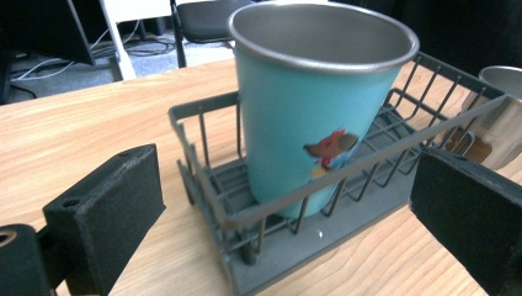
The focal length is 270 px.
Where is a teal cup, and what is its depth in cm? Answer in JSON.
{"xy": [323, 53], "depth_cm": 16.4}
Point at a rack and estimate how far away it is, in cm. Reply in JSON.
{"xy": [421, 120], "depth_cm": 34.5}
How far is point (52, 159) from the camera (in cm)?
27.0
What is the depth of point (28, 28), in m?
1.402
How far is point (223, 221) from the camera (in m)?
0.116
